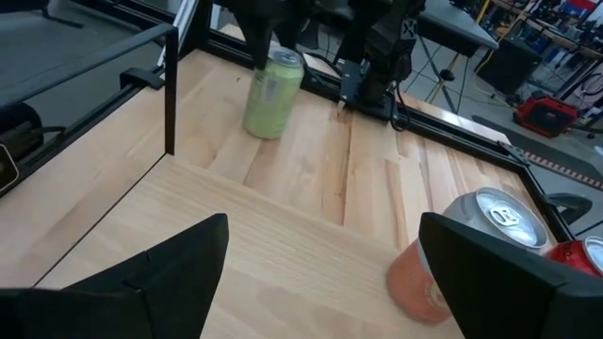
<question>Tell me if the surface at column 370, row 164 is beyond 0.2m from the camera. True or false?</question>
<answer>True</answer>
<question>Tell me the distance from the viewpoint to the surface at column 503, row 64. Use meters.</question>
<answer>3.950m</answer>
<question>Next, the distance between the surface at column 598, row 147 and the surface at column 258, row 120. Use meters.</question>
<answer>4.990m</answer>
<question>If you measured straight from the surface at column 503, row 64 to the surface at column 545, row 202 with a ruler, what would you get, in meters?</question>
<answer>4.286m</answer>
